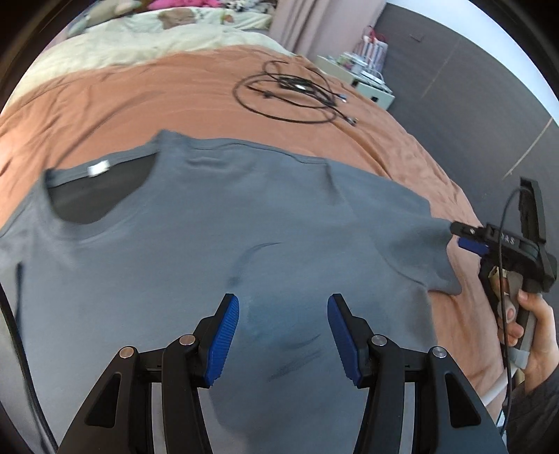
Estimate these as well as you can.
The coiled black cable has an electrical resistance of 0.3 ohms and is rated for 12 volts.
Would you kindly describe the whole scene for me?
A grey T-shirt is spread out on an orange-brown bedspread, with a coiled black cable lying beyond it. Black gripper jaws reach in from the bottom of the view. At the right, a hand holds another black device near one of the shirt's sleeves.
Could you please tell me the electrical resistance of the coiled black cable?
The coiled black cable has an electrical resistance of 0.3 ohms.
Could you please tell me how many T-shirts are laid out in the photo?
One T-shirt
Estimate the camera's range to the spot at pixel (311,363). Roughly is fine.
~0.14 m
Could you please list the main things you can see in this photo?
I can see a grey T-shirt, an orange-brown bedspread, a coiled black cable, black gripper jaws and a hand holding a device.
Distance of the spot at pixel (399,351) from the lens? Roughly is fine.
~0.06 m
